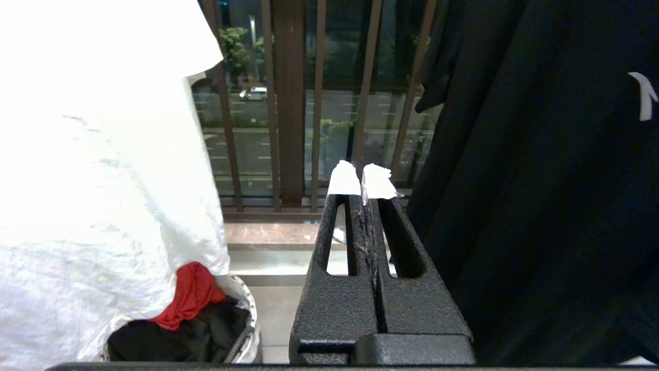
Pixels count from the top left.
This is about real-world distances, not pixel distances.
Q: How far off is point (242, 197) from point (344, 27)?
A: 642 millimeters
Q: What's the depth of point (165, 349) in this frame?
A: 773 millimeters
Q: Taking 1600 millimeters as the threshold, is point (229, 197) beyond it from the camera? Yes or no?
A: No
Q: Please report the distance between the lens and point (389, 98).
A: 929 millimeters
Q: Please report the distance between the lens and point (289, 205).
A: 1149 millimeters
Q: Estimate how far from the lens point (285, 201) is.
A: 1135 millimeters
